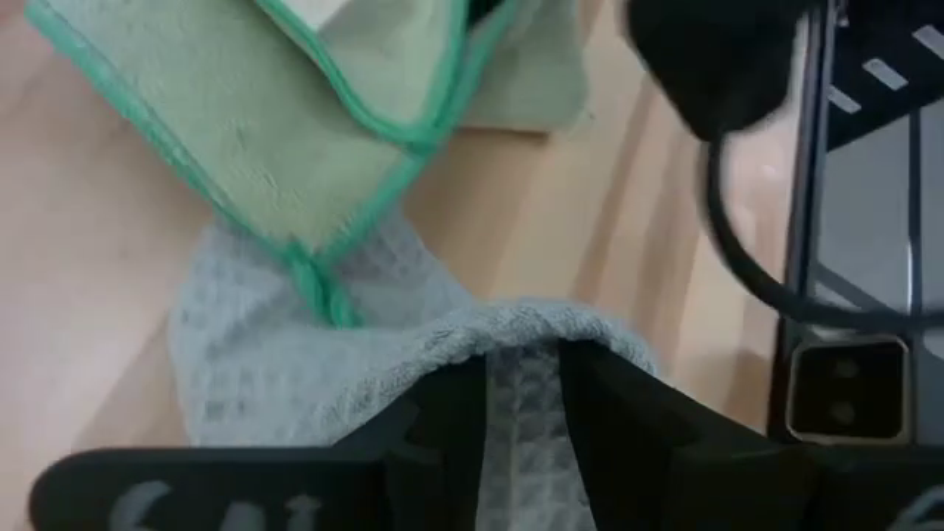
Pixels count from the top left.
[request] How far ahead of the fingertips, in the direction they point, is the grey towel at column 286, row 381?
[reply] 1.5 cm
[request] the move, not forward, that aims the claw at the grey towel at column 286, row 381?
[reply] Left: 6.2 cm, then down: 1.8 cm
